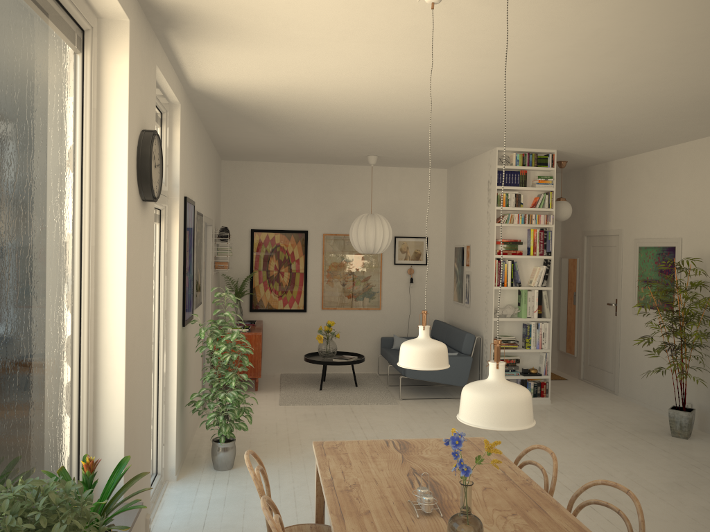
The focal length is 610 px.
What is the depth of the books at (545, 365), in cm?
713.9
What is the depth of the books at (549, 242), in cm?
710.6
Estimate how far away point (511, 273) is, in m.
7.022
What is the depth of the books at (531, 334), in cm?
711.7
